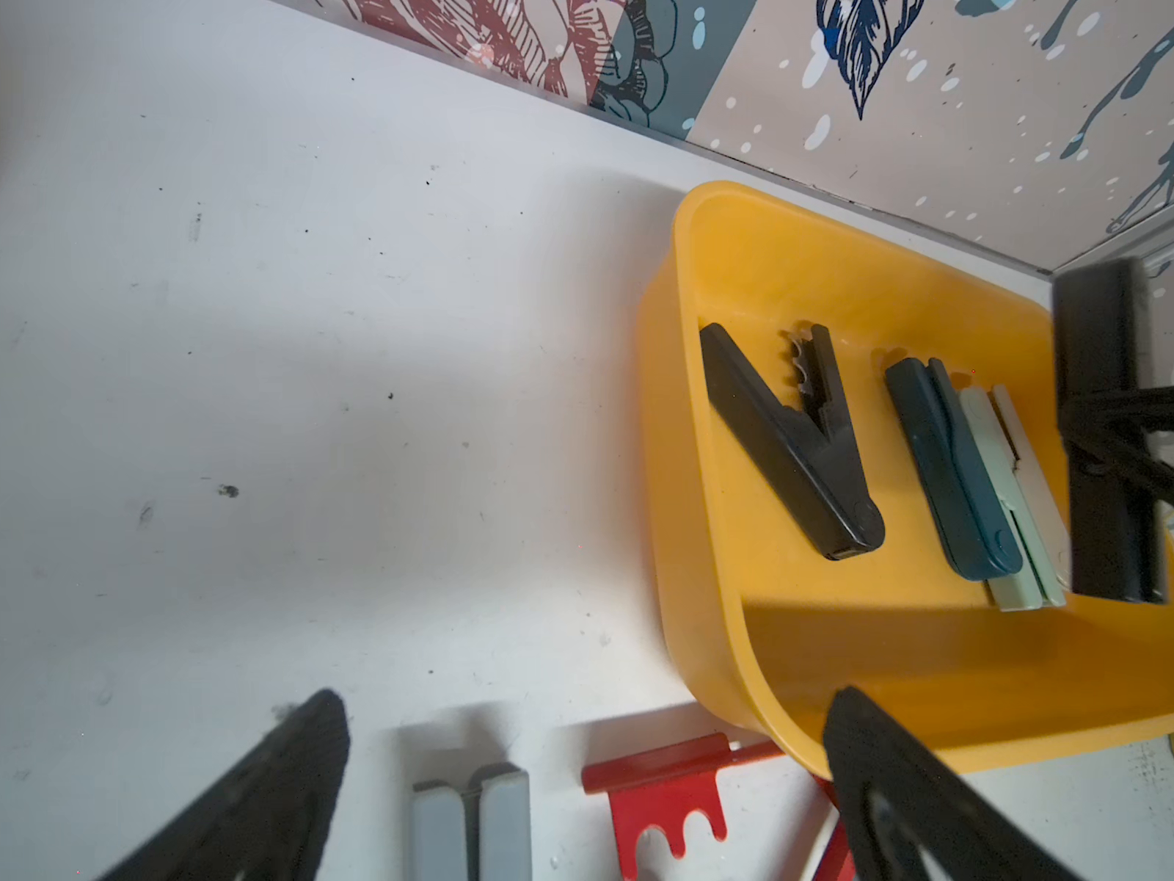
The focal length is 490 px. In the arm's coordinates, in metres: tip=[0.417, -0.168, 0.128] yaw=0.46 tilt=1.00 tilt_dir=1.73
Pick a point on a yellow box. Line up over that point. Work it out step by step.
Yellow box: at (786, 625)
Where the gripper would land: (463, 702)
Error right in the image ≈ 0.160 m
Error up in the image ≈ 0.031 m
Image right, in the arm's axes = (cos(yaw), sin(yaw)) = (cos(0.46), sin(0.46)) = (0.896, 0.444)
Image up, in the arm's axes = (-sin(yaw), cos(yaw)) = (-0.444, 0.896)
Move = error right × image right + error up × image up = 0.160 × (0.896, 0.444) + 0.031 × (-0.444, 0.896) = (0.130, 0.099) m
New position = tip + move = (0.417, -0.168) + (0.130, 0.099) = (0.547, -0.069) m
Length of the move = √(0.130² + 0.099²) = 0.163 m
Lined up before moving (within 0.02 m)? 0.163 ≥ 0.02, so no
